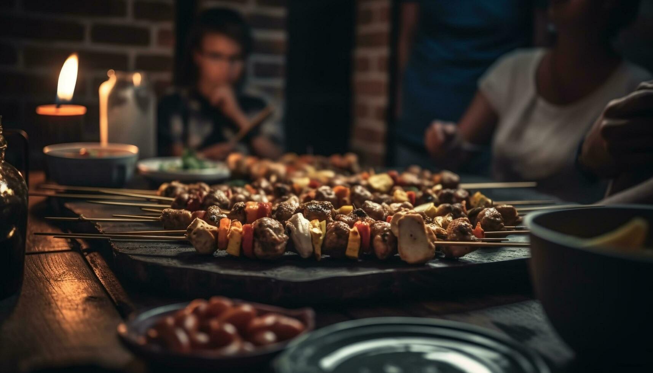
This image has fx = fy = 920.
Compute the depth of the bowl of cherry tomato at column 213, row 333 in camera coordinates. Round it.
0.68 m, roughly.
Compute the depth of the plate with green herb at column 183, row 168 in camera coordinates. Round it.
1.19 m, roughly.
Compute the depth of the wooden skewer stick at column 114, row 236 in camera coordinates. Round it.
0.87 m, roughly.
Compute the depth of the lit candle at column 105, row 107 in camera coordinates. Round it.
1.31 m, roughly.
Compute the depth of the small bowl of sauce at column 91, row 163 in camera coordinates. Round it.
1.09 m, roughly.
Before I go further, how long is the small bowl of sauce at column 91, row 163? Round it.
Looks like 0.11 m.
